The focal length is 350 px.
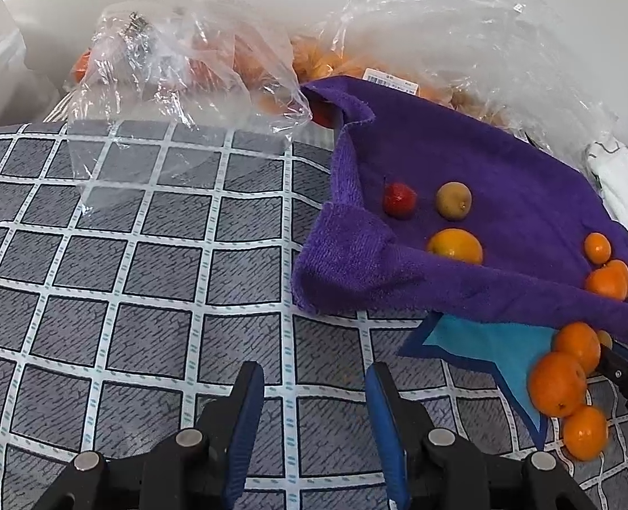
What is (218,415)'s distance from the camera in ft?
0.27

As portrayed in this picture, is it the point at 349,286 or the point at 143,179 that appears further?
the point at 143,179

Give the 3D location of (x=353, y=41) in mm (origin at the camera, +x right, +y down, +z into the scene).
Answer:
(42, -230, 321)

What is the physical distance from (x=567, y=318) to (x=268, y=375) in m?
0.20

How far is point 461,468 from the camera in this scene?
0.201 feet

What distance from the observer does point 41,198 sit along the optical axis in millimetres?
169

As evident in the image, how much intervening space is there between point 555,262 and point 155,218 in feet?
1.00

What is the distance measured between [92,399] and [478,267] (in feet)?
0.63

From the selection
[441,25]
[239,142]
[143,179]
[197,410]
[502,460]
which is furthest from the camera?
[441,25]

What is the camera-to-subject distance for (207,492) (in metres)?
0.06

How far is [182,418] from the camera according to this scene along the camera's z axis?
0.12m

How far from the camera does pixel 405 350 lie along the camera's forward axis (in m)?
0.17

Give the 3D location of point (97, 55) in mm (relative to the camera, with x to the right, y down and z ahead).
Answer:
(-163, -156, 195)

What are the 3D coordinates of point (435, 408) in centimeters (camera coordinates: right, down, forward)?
(5.9, 7.3, 15.0)

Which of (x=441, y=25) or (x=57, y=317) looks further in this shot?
(x=441, y=25)

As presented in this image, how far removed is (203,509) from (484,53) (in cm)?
48.3

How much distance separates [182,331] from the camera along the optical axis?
14.6cm

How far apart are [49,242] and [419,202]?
0.24 metres

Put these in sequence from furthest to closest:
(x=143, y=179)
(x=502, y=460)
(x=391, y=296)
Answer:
(x=143, y=179)
(x=391, y=296)
(x=502, y=460)

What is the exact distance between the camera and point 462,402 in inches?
6.11

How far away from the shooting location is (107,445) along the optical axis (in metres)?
0.10

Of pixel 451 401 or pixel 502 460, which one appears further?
pixel 451 401

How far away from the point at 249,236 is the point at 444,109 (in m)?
0.23
